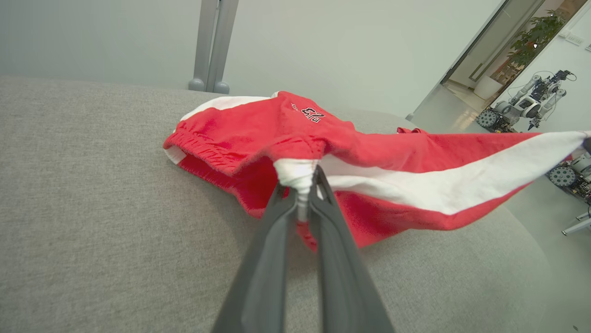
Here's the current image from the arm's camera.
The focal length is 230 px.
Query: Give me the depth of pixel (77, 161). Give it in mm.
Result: Roughly 181 millimetres from the viewpoint.
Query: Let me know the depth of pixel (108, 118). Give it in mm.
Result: About 229 millimetres.
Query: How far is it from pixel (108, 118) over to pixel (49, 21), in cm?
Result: approx 40.0 centimetres
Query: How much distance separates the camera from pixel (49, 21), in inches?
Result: The camera is 15.8 inches from pixel (49, 21).
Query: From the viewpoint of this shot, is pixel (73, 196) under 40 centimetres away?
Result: yes
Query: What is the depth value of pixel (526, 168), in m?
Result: The camera is 0.175 metres from pixel (526, 168).
